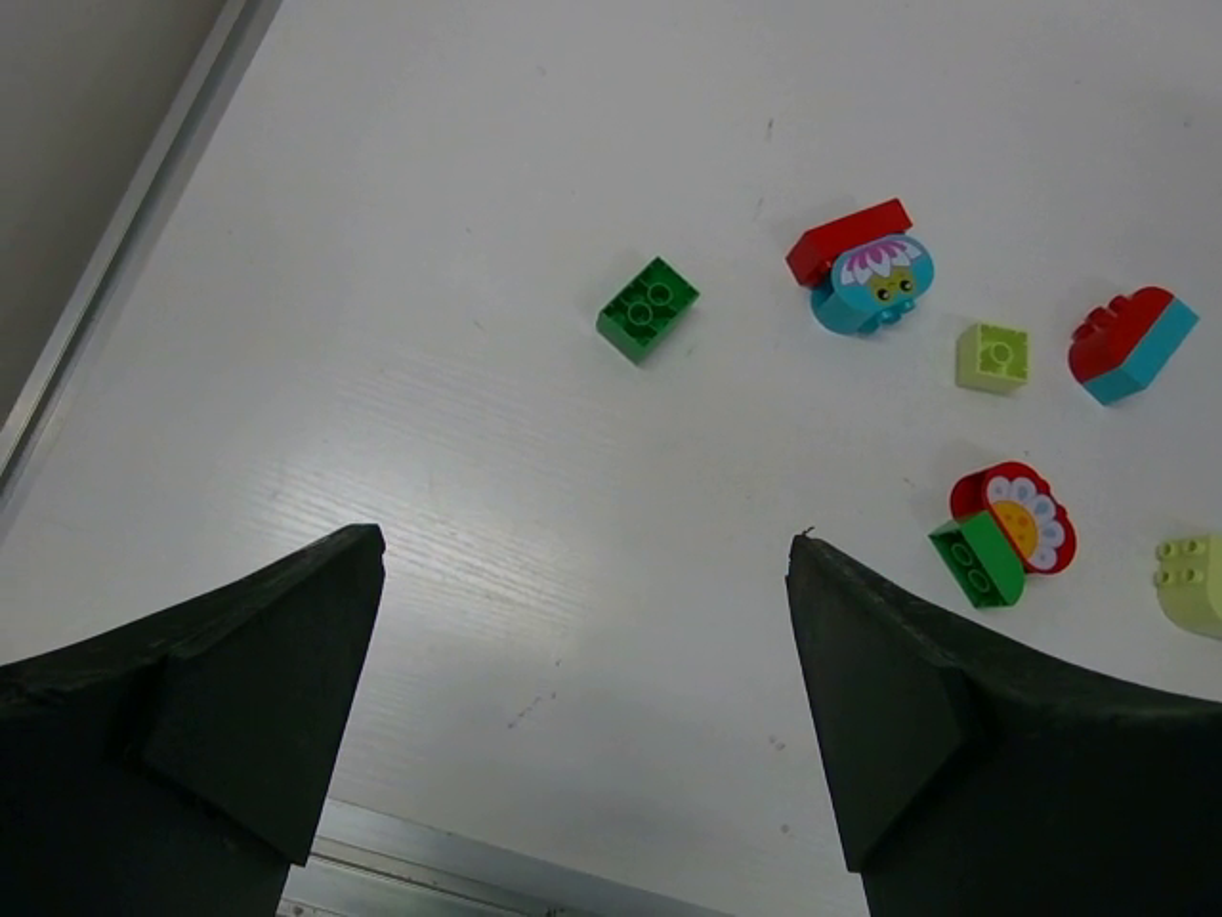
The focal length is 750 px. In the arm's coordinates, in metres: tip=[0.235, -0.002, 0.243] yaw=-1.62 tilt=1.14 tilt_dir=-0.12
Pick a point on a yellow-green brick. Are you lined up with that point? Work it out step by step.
Yellow-green brick: at (1190, 562)
Where the gripper would land if lowered straight down: (530, 613)
Error right in the picture ≈ 0.358 m
Error up in the picture ≈ 0.032 m
Picture right, in the arm's axes = (cos(yaw), sin(yaw)) = (cos(-1.62), sin(-1.62)) = (-0.049, -0.999)
Picture up, in the arm's axes = (-sin(yaw), cos(yaw)) = (0.999, -0.049)
Move = error right * picture right + error up * picture up = 0.358 * (-0.049, -0.999) + 0.032 * (0.999, -0.049) = (0.014, -0.359) m
Target = tip + move = (0.235, -0.002) + (0.014, -0.359) = (0.249, -0.361) m
Length of the move = sqrt(0.014^2 + (-0.359)^2) = 0.359 m
Lined up (within 0.02 m)? 0.359 >= 0.02, so no
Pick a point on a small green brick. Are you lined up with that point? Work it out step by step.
Small green brick: at (655, 300)
Where the gripper would land if lowered straight down: (530, 613)
Error right in the picture ≈ 0.060 m
Error up in the picture ≈ 0.165 m
Picture right, in the arm's axes = (cos(yaw), sin(yaw)) = (cos(-1.62), sin(-1.62)) = (-0.049, -0.999)
Picture up, in the arm's axes = (-sin(yaw), cos(yaw)) = (0.999, -0.049)
Move = error right * picture right + error up * picture up = 0.060 * (-0.049, -0.999) + 0.165 * (0.999, -0.049) = (0.162, -0.068) m
Target = tip + move = (0.235, -0.002) + (0.162, -0.068) = (0.397, -0.070) m
Length of the move = sqrt(0.162^2 + (-0.068)^2) = 0.176 m
Lined up (within 0.02 m)? 0.176 >= 0.02, so no
